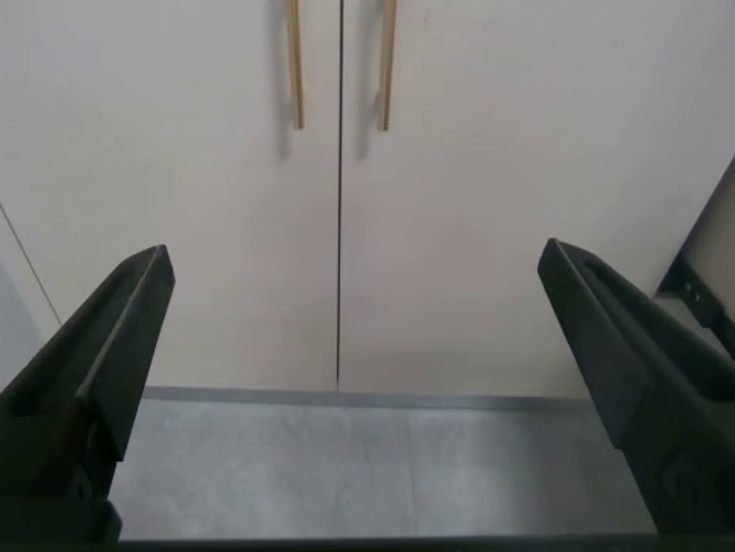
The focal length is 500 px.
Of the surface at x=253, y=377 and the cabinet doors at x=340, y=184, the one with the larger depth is the surface at x=253, y=377.
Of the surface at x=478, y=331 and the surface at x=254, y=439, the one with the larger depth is the surface at x=254, y=439.
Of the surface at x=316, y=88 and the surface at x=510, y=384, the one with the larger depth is the surface at x=510, y=384.
